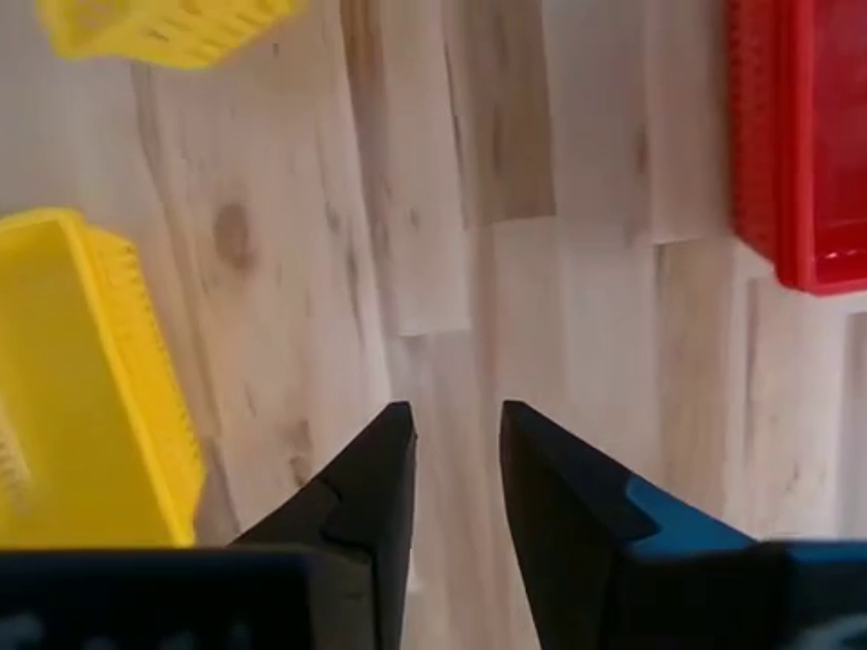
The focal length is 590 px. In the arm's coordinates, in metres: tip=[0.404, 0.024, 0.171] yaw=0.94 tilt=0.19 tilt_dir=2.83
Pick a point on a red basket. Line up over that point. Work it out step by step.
Red basket: at (851, 74)
Spot straight below the gripper: (450, 298)
Error right in the image ≈ 0.173 m
Error up in the image ≈ 0.100 m
Image right, in the arm's axes = (cos(yaw), sin(yaw)) = (cos(0.94), sin(0.94)) = (0.590, 0.808)
Image up, in the arm's axes = (-sin(yaw), cos(yaw)) = (-0.808, 0.590)
Move = error right * image right + error up * image up = 0.173 * (0.590, 0.808) + 0.100 * (-0.808, 0.590) = (0.021, 0.199) m
Goal = tip + move = (0.404, 0.024) + (0.021, 0.199) = (0.425, 0.223) m
Length of the move = sqrt(0.021^2 + 0.199^2) = 0.200 m
Lined up before moving (within 0.02 m)? 0.200 >= 0.02, so no
